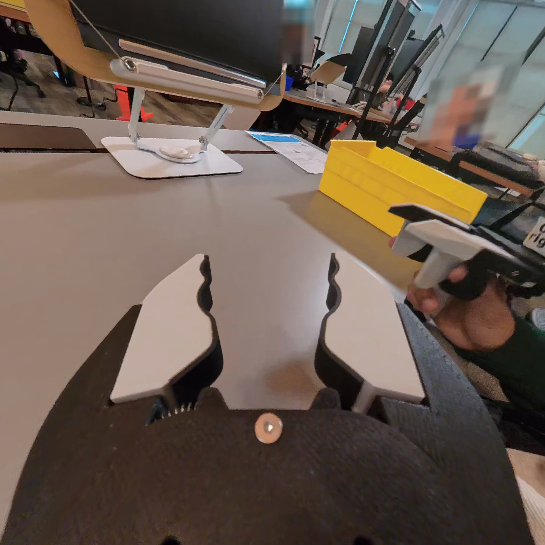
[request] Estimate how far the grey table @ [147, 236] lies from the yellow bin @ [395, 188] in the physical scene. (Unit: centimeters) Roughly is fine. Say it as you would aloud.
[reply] Forty-one centimetres.
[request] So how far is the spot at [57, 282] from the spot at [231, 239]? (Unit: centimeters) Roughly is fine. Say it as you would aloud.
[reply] Eighteen centimetres.
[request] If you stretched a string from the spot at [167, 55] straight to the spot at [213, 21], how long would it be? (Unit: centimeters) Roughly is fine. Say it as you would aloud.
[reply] Nine centimetres.
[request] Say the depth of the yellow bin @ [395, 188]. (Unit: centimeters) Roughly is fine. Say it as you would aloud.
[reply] Forty-one centimetres.
